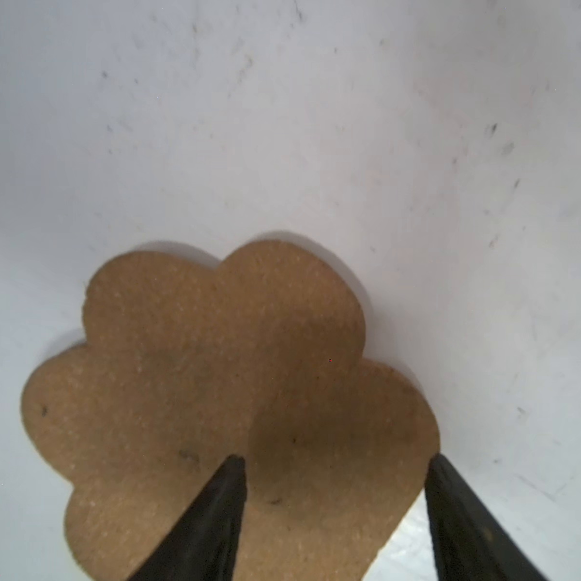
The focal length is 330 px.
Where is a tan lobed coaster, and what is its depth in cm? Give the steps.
Pixel: (217, 364)
Edge pixels: (22, 411), (430, 411)
Size in the image = 430 - 22 = 408 px
Actual size ~ 12.5 cm
Depth = focal length * actual size / size in the image = 330 * 12.5 / 408 = 10.1 cm
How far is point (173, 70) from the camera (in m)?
0.099
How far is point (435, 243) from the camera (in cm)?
10.9
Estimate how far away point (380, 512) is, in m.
0.107
